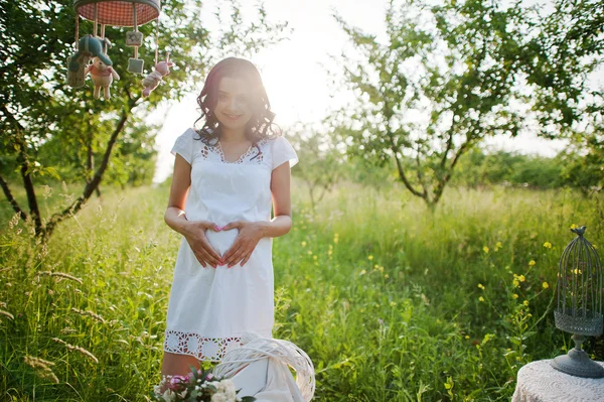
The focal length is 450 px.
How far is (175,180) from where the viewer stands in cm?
215

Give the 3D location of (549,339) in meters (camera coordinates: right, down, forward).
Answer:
(1.86, 1.04, 3.37)

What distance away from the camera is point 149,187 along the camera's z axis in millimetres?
15875

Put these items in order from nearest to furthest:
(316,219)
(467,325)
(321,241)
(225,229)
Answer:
(225,229)
(467,325)
(321,241)
(316,219)

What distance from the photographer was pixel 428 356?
2891 millimetres

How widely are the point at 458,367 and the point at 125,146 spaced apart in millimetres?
10159

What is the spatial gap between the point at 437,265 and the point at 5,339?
4045mm

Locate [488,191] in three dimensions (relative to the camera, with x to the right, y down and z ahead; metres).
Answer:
(3.24, -0.16, 7.77)

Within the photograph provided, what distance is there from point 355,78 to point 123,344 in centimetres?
453

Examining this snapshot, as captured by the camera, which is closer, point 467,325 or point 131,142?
point 467,325

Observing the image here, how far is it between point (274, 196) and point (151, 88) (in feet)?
2.38

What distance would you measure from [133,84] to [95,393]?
2534 millimetres

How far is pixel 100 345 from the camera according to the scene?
8.52 feet

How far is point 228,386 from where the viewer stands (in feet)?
4.23

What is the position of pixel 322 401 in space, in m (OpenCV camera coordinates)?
(0.13, 1.26, 2.82)

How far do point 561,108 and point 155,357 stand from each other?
4718 mm

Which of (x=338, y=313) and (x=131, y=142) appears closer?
(x=338, y=313)

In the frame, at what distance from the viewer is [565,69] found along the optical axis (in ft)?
16.5

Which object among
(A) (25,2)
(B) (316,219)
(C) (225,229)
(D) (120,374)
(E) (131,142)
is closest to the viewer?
(C) (225,229)

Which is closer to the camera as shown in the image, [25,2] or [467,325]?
[25,2]

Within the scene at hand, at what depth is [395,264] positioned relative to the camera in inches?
212

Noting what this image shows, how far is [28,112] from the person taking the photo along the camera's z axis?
138 inches

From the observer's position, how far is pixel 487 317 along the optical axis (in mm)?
3852
